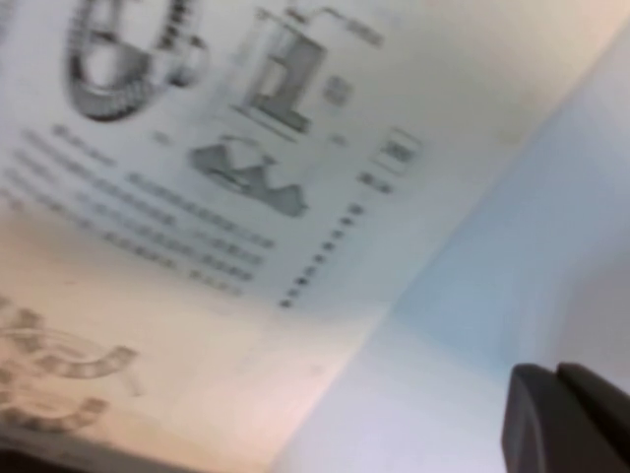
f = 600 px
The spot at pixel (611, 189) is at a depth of 4.5 inches.
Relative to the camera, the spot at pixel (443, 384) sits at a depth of 5.2 inches.
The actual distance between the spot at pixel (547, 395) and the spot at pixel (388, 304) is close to 1.8 inches.
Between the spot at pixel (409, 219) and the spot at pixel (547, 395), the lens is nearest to the spot at pixel (547, 395).
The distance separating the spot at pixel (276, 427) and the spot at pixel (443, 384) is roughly 1.8 inches.
